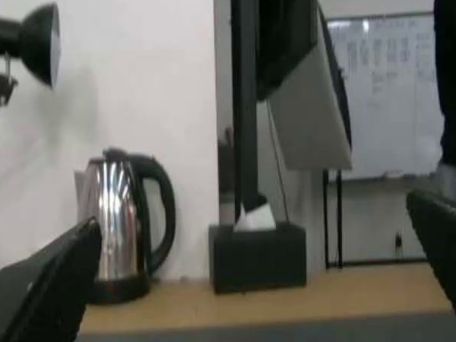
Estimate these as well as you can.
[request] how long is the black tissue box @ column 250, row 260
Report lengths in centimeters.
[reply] 19.8
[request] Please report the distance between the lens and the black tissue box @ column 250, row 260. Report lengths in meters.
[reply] 0.736
